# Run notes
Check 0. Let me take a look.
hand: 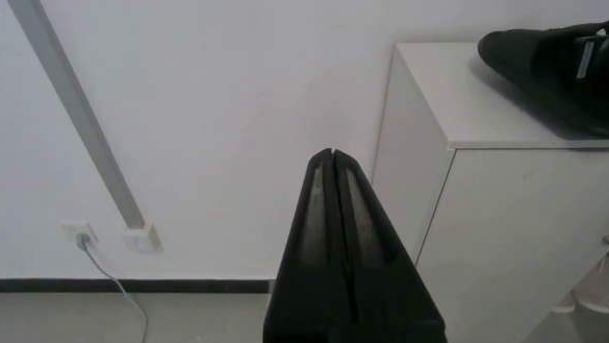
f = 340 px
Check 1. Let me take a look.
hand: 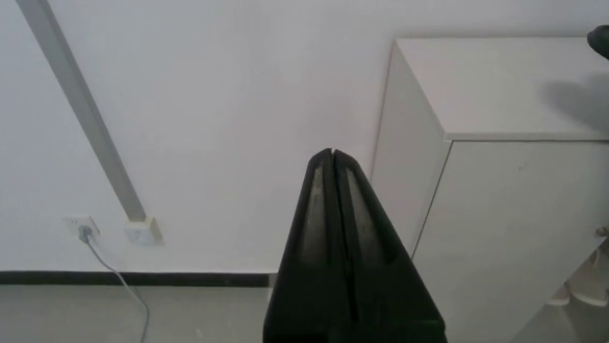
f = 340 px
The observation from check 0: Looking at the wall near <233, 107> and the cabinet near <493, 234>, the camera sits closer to the cabinet.
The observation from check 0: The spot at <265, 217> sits 72.2 cm from the camera.
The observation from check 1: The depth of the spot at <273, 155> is 64.0 cm.
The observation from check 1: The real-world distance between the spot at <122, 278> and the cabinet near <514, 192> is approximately 87.4 cm.
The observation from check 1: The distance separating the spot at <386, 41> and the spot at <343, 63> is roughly 7.2 cm.
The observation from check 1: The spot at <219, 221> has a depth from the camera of 75.0 cm.
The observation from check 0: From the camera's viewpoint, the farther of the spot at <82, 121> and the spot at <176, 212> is the spot at <176, 212>.
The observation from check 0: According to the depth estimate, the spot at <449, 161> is 31.4 cm from the camera.
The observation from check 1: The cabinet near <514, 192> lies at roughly 36.1 cm from the camera.
